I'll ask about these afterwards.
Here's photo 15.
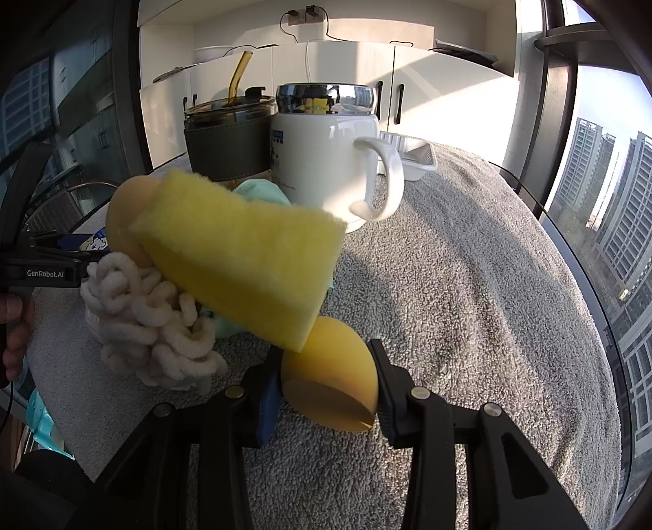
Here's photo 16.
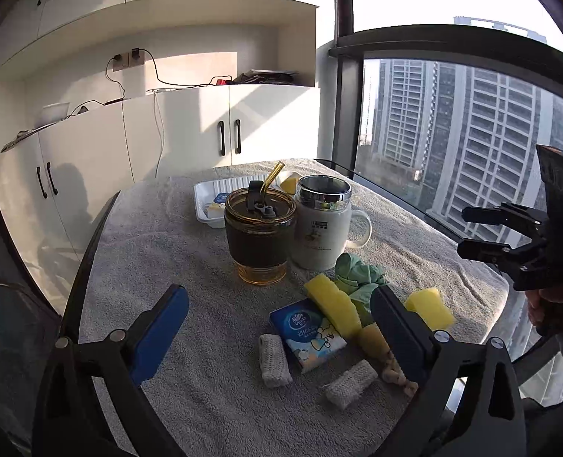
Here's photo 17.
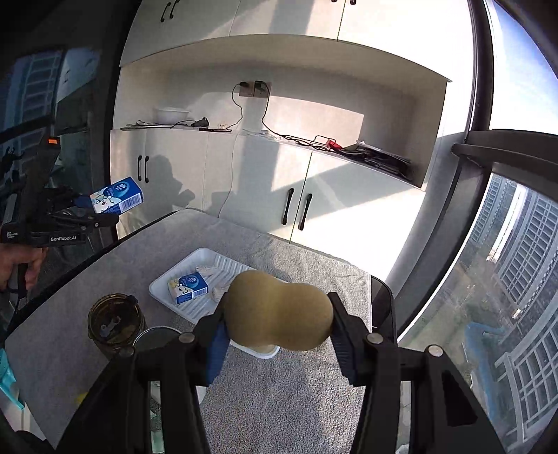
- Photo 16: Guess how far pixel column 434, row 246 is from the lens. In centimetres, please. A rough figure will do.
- roughly 38 centimetres
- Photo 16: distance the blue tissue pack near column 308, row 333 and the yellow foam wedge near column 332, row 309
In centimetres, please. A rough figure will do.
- roughly 4 centimetres
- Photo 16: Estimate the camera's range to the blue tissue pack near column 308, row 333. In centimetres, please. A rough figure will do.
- roughly 21 centimetres
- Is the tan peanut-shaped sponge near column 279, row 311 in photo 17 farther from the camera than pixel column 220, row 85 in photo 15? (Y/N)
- N
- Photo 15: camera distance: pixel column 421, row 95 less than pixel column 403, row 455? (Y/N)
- N
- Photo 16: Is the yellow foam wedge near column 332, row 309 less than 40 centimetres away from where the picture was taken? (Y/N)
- Y
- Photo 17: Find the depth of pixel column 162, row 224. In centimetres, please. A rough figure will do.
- roughly 63 centimetres
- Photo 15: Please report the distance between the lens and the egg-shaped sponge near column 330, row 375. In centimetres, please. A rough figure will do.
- roughly 8 centimetres
